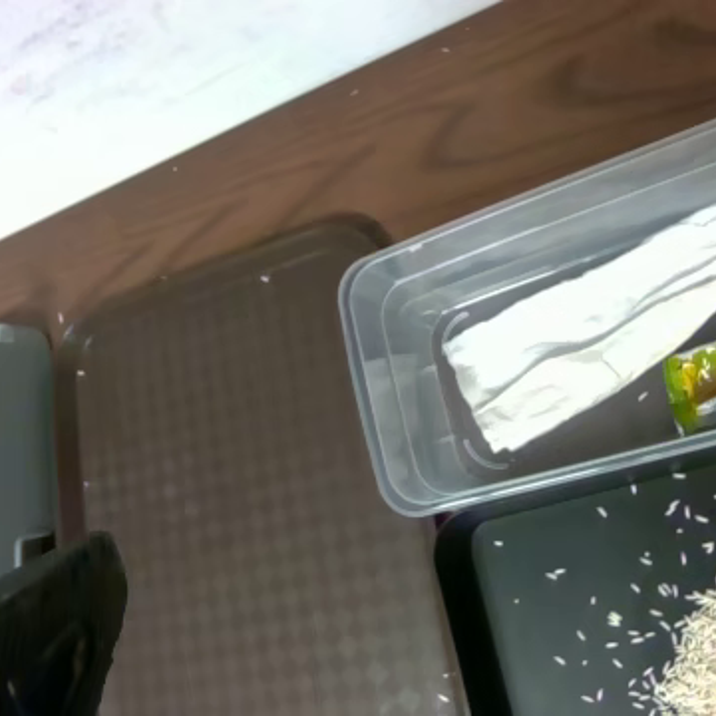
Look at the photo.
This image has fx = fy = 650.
**Question:** Is the black tray at (539, 534) left or right of the robot hand?
**Answer:** right

**Question:** Need depth of the black tray at (539, 534) from the camera. In m, please.
**Answer:** 0.376 m

